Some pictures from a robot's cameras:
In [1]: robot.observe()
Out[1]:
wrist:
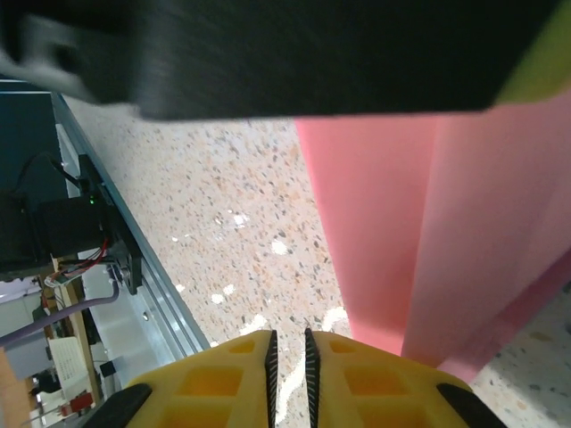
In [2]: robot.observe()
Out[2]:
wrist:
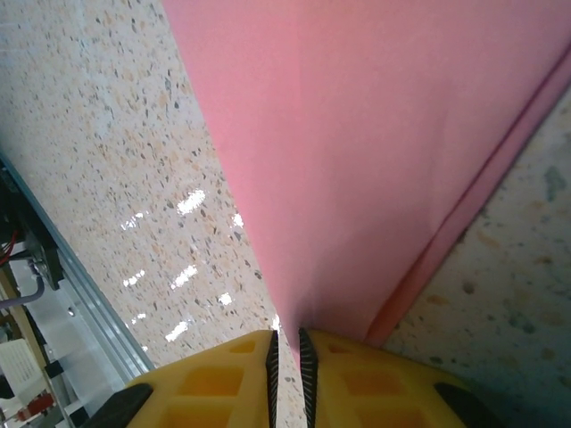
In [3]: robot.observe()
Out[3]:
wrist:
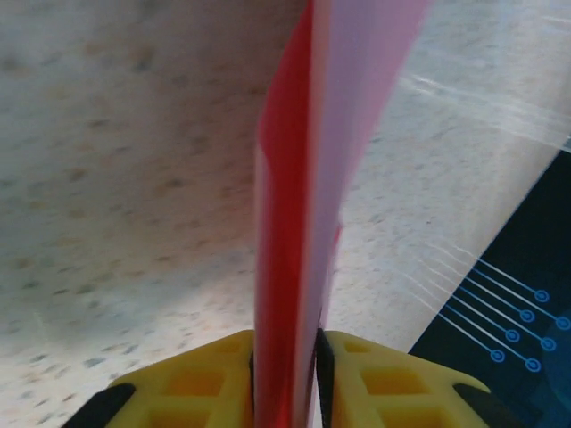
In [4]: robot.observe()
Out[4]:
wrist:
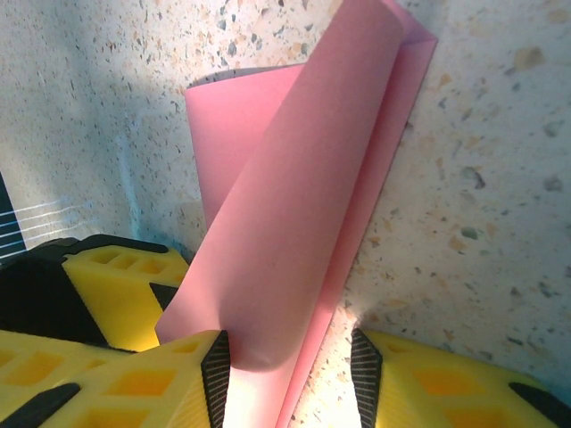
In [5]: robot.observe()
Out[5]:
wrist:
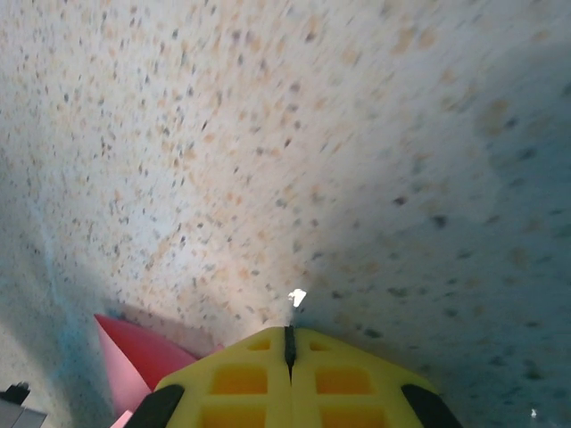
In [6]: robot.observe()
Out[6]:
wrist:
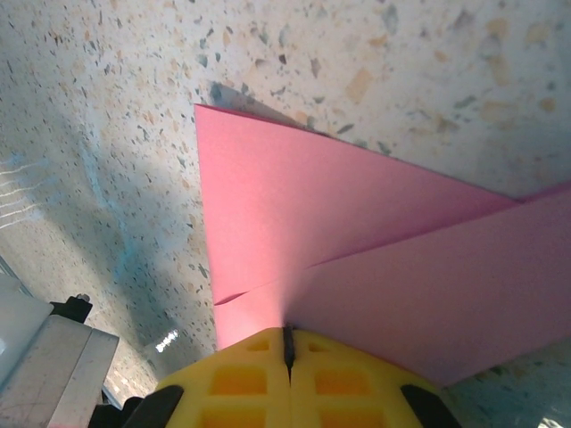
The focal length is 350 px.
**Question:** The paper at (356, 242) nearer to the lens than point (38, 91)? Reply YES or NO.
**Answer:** YES.

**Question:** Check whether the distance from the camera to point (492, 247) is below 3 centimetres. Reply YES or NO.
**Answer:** NO.

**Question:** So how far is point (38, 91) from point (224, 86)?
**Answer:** 11.8 centimetres.

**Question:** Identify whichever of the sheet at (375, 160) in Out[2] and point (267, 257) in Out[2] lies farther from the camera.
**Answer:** Point (267, 257) in Out[2].

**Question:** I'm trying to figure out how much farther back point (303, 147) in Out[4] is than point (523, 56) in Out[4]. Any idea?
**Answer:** 2.4 centimetres.

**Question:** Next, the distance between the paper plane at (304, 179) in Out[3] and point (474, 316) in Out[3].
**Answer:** 55.4 centimetres.

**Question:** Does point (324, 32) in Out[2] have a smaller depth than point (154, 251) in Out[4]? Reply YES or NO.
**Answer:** YES.

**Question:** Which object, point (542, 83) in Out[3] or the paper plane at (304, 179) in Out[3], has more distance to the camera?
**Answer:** Point (542, 83) in Out[3].

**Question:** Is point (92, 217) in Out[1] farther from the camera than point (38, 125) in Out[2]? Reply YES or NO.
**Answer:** YES.

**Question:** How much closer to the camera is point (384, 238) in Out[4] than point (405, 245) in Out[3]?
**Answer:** 15.2 centimetres.

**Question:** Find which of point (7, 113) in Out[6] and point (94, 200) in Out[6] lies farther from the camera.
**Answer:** Point (7, 113) in Out[6].

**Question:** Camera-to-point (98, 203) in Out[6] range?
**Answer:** 15.1 centimetres.

